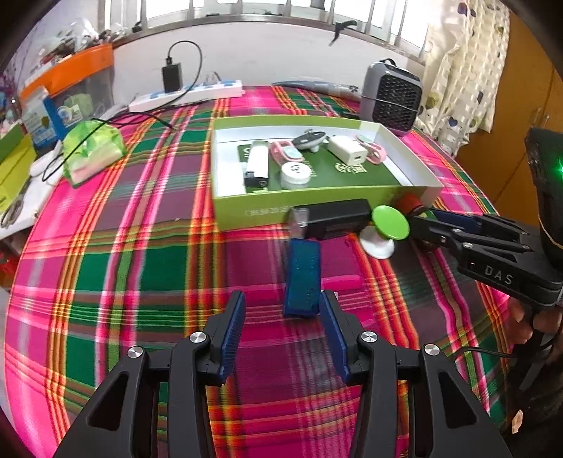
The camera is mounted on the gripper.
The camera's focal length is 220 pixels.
| the blue USB drive measured width | 2.3 cm |
